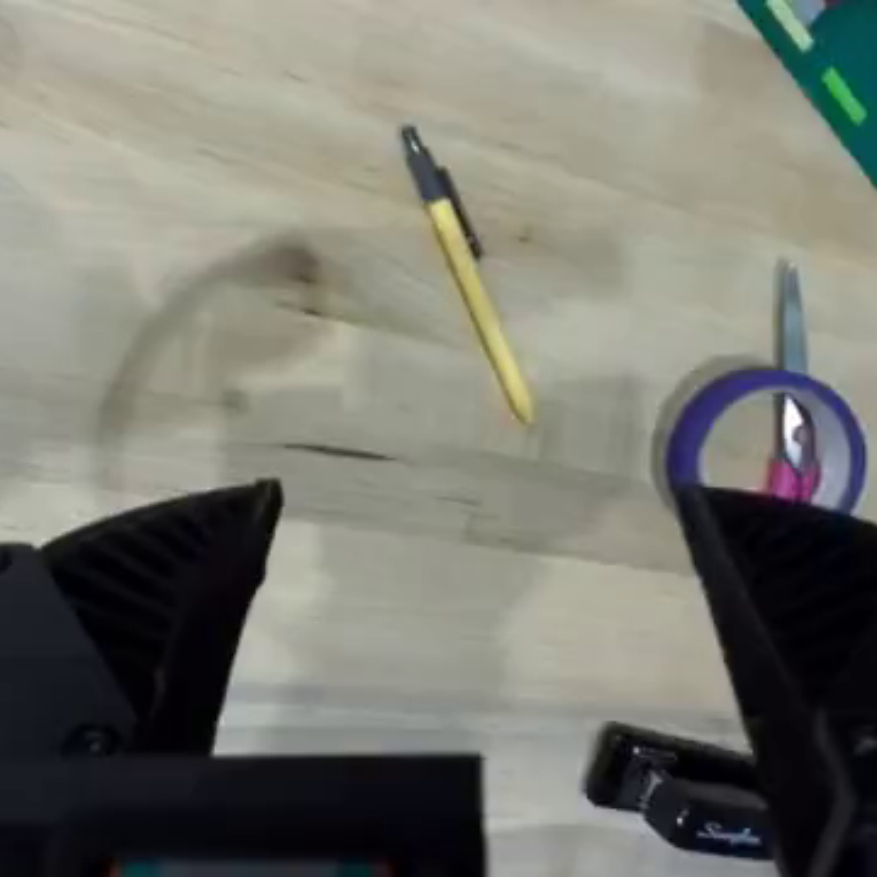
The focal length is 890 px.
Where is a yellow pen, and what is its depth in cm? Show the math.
Position in the image: (437, 191)
Endpoints: (410, 127), (532, 419)
Apparent span = √((532 − 410)² + (419 − 127)²) = 316 px
Physical span ≈ 14.4 cm
Distance from the camera = focal length × physical span / apparent span = 890 × 14.4 / 316 = 40.6 cm
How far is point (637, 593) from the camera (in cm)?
46.4
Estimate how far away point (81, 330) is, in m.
0.367
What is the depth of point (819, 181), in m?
0.465
